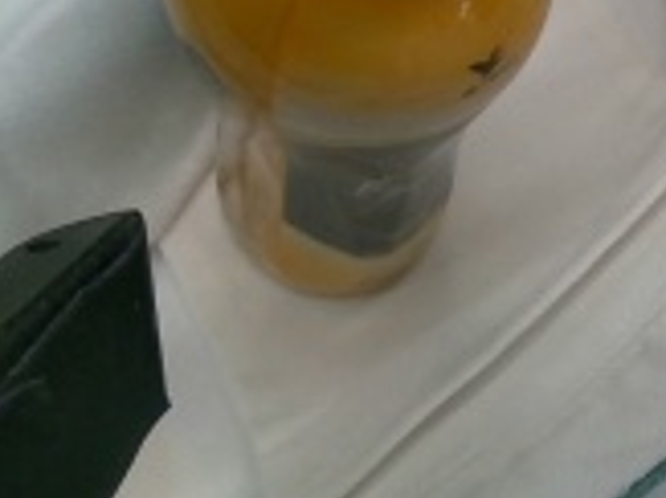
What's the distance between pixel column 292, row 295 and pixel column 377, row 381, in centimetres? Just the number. 3.2
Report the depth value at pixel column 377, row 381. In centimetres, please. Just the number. 23.6
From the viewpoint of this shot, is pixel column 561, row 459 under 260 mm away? Yes.
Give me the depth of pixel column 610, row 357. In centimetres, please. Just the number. 16.0
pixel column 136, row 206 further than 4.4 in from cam Yes.
